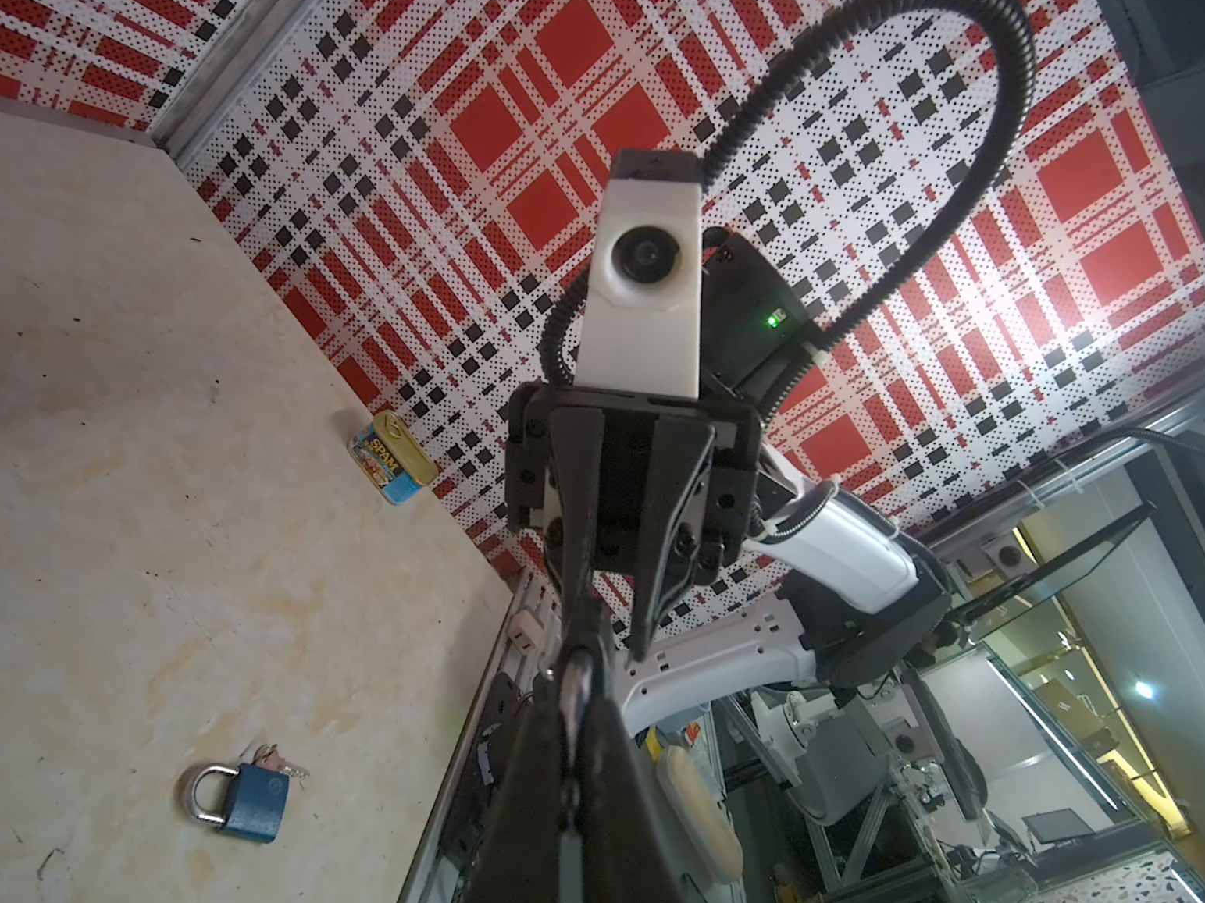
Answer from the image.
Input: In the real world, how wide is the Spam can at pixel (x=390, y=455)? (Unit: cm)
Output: approx. 9.1 centimetres
